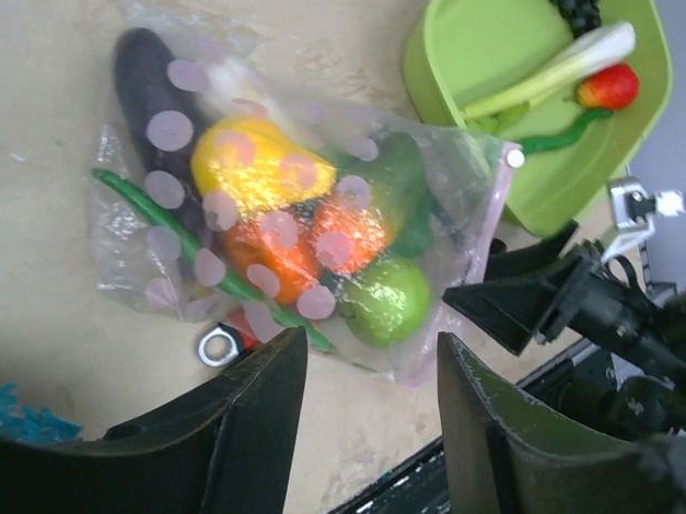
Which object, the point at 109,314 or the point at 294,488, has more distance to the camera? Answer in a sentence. Between the point at 109,314 and the point at 294,488, the object deeper in the scene is the point at 294,488.
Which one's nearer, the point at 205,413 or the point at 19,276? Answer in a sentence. Of the point at 205,413 and the point at 19,276, the shallower in depth is the point at 205,413.
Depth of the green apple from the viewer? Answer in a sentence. In camera coordinates, the green apple has a depth of 36.8 centimeters.
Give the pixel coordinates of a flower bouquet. I'd need a view that shows the flower bouquet, and this one doesn't.
